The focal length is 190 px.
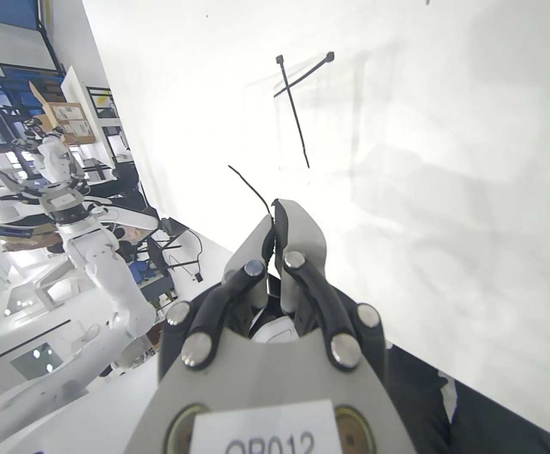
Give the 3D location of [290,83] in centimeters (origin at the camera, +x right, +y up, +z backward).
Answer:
(0.1, 12.2, -18.1)

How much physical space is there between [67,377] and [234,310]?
29.92 inches

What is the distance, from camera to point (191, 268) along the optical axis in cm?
257.4

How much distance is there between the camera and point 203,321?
0.207 ft

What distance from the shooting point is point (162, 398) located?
4.9 centimetres

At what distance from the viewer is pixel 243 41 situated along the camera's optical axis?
8.60 inches

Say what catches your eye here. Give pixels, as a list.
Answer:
- black tie (251,186)
- clear tray (356,112)

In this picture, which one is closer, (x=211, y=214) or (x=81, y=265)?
(x=211, y=214)

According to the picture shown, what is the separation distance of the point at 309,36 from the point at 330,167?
4.59 inches

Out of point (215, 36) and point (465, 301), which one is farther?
point (215, 36)

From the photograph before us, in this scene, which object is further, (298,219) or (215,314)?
(298,219)

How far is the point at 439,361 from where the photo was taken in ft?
0.60

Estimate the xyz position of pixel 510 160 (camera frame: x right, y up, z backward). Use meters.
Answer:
(0.135, 0.032, -0.117)

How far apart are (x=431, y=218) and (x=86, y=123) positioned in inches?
80.11

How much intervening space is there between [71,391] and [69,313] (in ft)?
14.75

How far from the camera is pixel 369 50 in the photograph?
14.6cm

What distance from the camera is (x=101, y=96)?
2059 millimetres

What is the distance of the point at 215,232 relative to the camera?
45.1 cm
